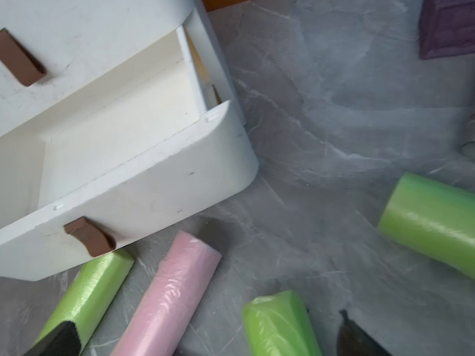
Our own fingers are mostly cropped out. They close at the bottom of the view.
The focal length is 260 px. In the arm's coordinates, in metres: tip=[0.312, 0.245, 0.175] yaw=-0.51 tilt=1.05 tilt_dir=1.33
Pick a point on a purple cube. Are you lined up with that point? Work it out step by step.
Purple cube: at (465, 7)
Where the gripper would land if lowered vertically: (276, 342)
Error right in the image ≈ 0.198 m
Error up in the image ≈ 0.239 m
Image right, in the arm's axes = (cos(yaw), sin(yaw)) = (cos(-0.51), sin(-0.51)) = (0.873, -0.488)
Image up, in the arm's axes = (-sin(yaw), cos(yaw)) = (0.488, 0.873)
Move = error right × image right + error up × image up = 0.198 × (0.873, -0.488) + 0.239 × (0.488, 0.873) = (0.289, 0.112) m
Goal = tip + move = (0.312, 0.245) + (0.289, 0.112) = (0.601, 0.357) m
Length of the move = √(0.289² + 0.112²) = 0.310 m
Lined up (within 0.02 m)? 0.310 ≥ 0.02, so no
